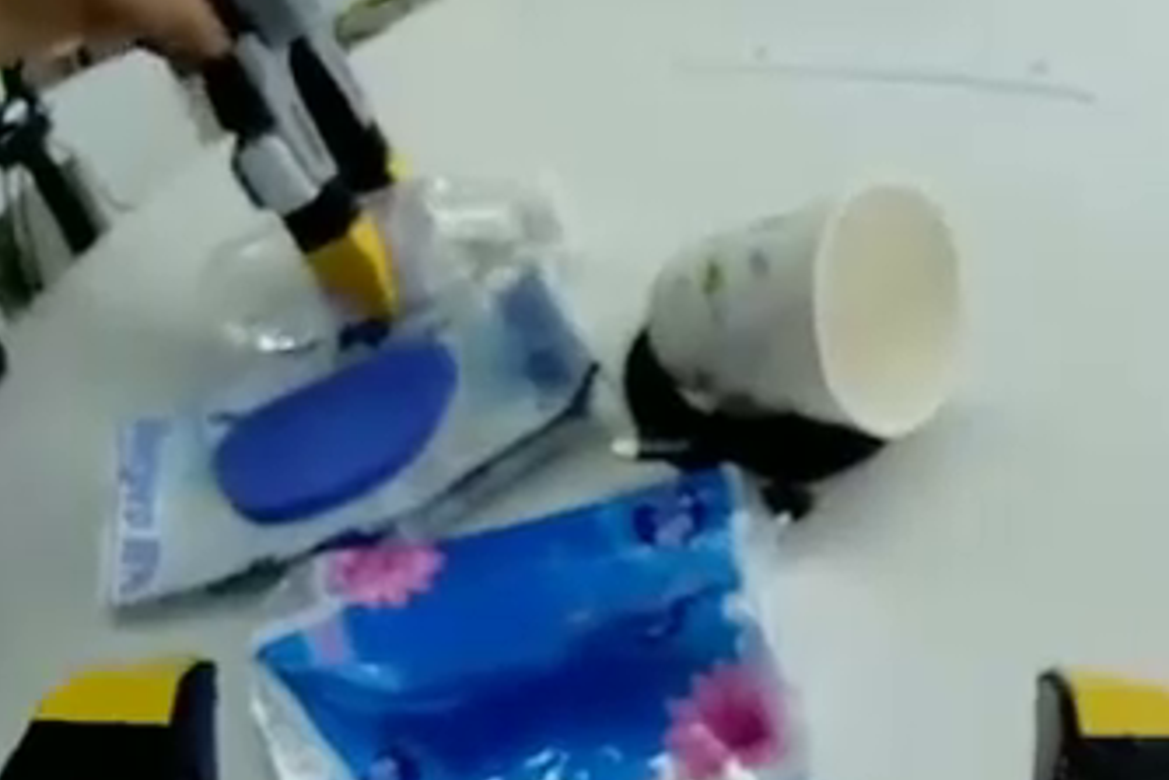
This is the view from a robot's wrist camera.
Question: Cropping in from just one edge, from which edge, top or bottom, would the blue packet located at (547,694) survive longer than the white paper cup?
A: top
B: bottom
Answer: A

Question: If the image were cropped to keep only x < width / 2, would the white paper cup be cut out?
A: no
B: yes
Answer: B

Question: Which way, right or left in the image, would the white paper cup be shoved if the blue packet located at (547,694) were pushed straight into it?
A: right
B: left
Answer: A

Question: If you swept your eyes down from the top edge of the picture, which of the white paper cup or the blue packet located at (547,694) would you come to first?
A: the blue packet
B: the white paper cup
Answer: B

